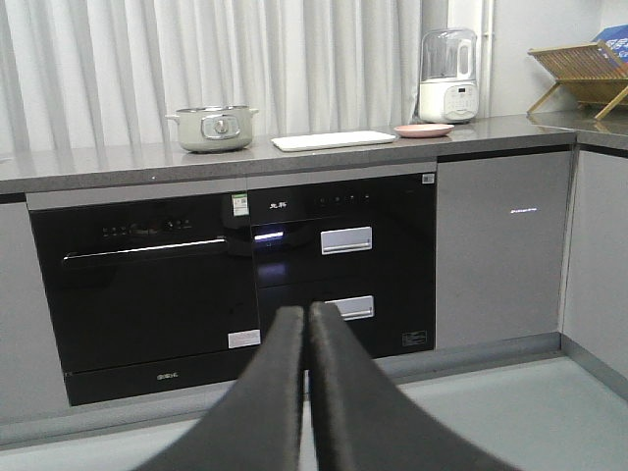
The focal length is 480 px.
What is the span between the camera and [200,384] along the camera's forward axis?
155.7cm

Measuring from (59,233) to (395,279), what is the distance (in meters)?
1.014

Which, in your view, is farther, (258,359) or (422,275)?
(422,275)

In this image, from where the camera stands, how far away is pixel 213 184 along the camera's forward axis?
138.9cm

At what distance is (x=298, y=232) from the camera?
1476 millimetres

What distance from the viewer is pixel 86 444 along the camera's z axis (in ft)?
4.906

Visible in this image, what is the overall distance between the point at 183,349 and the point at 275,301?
1.038 ft

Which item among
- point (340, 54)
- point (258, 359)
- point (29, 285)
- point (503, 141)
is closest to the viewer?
point (258, 359)

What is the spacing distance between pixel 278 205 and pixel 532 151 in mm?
819

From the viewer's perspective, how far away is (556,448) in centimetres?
134.9

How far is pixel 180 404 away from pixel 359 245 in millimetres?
769

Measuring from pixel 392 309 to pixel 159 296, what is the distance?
74.3 centimetres

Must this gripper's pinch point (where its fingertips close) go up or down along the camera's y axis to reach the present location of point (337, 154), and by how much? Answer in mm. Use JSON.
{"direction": "up", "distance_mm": 212}

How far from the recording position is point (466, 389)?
1636 mm

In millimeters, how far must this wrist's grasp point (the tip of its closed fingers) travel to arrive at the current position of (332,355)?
31

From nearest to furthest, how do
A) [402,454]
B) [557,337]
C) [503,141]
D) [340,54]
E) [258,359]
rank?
[402,454] < [258,359] < [503,141] < [557,337] < [340,54]

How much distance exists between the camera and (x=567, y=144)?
1544 mm

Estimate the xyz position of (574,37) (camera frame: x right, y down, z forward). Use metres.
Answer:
(1.185, -0.777, 2.111)

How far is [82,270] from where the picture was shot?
1.382m

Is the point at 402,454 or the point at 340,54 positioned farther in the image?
the point at 340,54

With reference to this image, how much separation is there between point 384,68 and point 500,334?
3.716 ft

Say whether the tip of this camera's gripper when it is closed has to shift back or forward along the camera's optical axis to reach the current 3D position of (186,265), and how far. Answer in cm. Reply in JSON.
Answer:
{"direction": "forward", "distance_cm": 131.6}

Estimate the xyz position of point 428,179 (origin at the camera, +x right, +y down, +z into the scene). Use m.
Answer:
(0.394, -0.117, 1.503)

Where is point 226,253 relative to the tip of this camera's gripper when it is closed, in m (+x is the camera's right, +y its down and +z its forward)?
(-0.224, 0.081, 1.329)

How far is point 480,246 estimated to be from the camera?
62.78 inches

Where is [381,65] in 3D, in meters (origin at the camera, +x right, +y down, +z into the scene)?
(0.334, -0.631, 2.022)
